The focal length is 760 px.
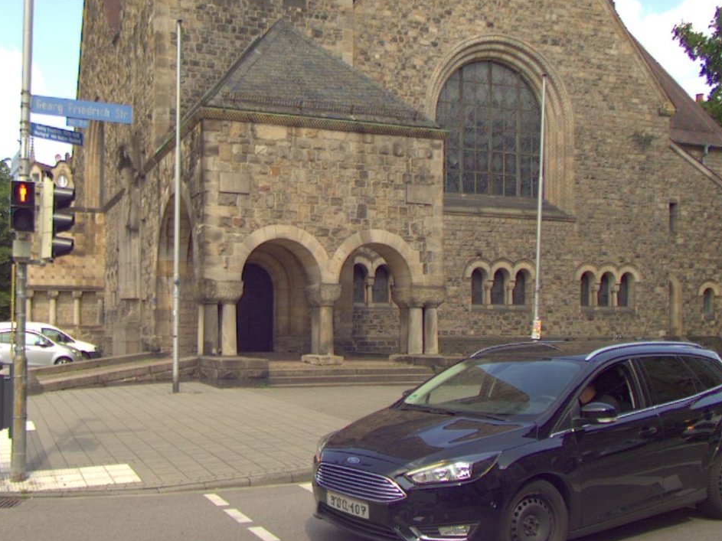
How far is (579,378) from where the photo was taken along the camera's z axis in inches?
240

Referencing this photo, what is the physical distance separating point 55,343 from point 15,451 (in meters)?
16.0

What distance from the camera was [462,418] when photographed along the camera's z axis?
562 cm

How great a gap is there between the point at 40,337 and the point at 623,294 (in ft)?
80.2

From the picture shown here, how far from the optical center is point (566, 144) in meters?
33.9

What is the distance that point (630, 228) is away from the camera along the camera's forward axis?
115ft

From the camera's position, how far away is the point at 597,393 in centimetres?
671

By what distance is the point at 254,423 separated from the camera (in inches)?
456

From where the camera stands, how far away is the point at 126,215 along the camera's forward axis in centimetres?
2551

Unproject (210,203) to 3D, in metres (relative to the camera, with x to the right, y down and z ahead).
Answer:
(-3.77, -1.64, 18.89)

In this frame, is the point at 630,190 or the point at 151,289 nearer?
the point at 151,289

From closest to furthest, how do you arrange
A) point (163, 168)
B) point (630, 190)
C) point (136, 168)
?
point (163, 168) → point (136, 168) → point (630, 190)

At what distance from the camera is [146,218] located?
24915 millimetres

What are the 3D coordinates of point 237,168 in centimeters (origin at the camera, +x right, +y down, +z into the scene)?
(-314, -249, 1929)

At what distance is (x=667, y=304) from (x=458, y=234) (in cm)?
1069

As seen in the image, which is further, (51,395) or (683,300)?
(683,300)

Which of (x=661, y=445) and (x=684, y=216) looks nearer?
(x=661, y=445)

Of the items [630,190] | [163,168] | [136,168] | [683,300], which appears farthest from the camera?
[683,300]

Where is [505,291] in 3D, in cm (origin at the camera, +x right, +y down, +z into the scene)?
(563, 85, 3241)

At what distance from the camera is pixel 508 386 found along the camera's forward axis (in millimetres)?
7557

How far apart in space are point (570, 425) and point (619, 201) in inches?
1209

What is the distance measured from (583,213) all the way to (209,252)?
19.8 metres

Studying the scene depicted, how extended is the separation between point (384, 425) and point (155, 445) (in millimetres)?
4828
